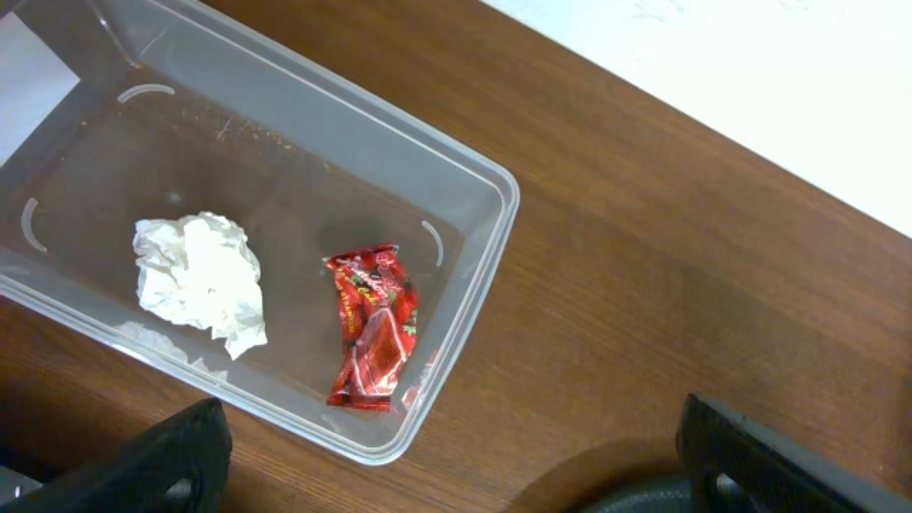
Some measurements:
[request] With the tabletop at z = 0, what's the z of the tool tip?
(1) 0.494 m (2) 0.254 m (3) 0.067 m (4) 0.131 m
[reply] (2)
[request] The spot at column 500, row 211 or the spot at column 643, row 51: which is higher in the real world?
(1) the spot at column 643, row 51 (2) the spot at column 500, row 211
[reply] (2)
